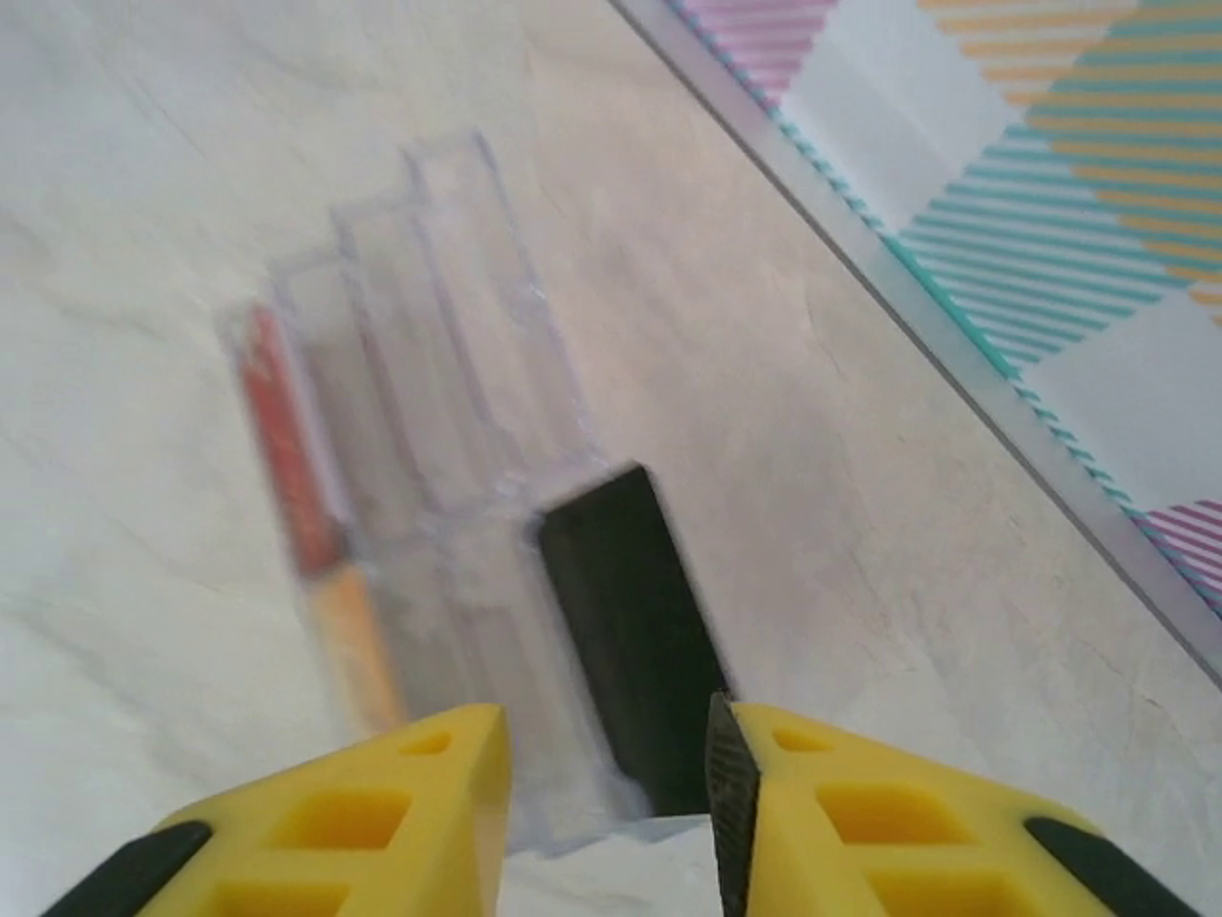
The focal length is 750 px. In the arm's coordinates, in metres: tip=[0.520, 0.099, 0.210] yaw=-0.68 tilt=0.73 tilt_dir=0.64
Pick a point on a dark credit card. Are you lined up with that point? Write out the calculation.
Dark credit card: at (632, 640)
Where the gripper would land if it went straight down: (504, 681)
Offset right in the image ≈ 0.026 m
Offset up in the image ≈ 0.014 m
Image right, in the arm's axes = (cos(yaw), sin(yaw)) = (cos(-0.68), sin(-0.68)) = (0.778, -0.629)
Image up, in the arm's axes = (-sin(yaw), cos(yaw)) = (0.629, 0.778)
Move = offset right × image right + offset up × image up = 0.026 × (0.778, -0.629) + 0.014 × (0.629, 0.778) = (0.029, -0.005) m
Target = tip + move = (0.520, 0.099) + (0.029, -0.005) = (0.549, 0.094) m
Length of the move = √(0.029² + (-0.005)²) = 0.029 m
Lined up (within 0.02 m)? 0.029 ≥ 0.02, so no
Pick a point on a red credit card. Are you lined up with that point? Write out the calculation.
Red credit card: at (287, 440)
Where the gripper would land if it went straight down: (504, 681)
Offset right in the image ≈ -0.077 m
Offset up in the image ≈ 0.081 m
Image right, in the arm's axes = (cos(yaw), sin(yaw)) = (cos(-0.68), sin(-0.68)) = (0.778, -0.629)
Image up, in the arm's axes = (-sin(yaw), cos(yaw)) = (0.629, 0.778)
Move = offset right × image right + offset up × image up = -0.077 × (0.778, -0.629) + 0.081 × (0.629, 0.778) = (-0.009, 0.111) m
Target = tip + move = (0.520, 0.099) + (-0.009, 0.111) = (0.511, 0.210) m
Length of the move = √((-0.009)² + 0.111²) = 0.111 m
Lined up (within 0.02 m)? 0.111 ≥ 0.02, so no
